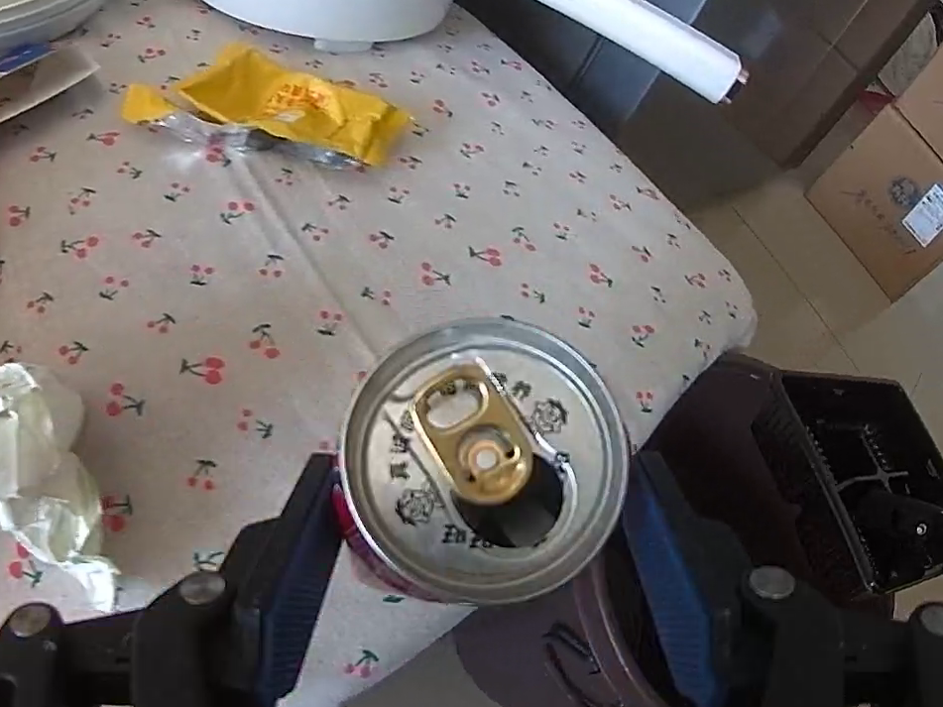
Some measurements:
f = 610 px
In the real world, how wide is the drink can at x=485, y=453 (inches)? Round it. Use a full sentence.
The estimated width of the drink can at x=485, y=453 is 2 inches.
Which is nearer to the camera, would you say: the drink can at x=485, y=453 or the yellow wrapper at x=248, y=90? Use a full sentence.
From the camera's viewpoint, the closer of the drink can at x=485, y=453 and the yellow wrapper at x=248, y=90 is the drink can.
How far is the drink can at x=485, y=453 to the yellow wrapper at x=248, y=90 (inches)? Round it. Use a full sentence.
The Euclidean distance from the drink can at x=485, y=453 to the yellow wrapper at x=248, y=90 measures 11 inches.
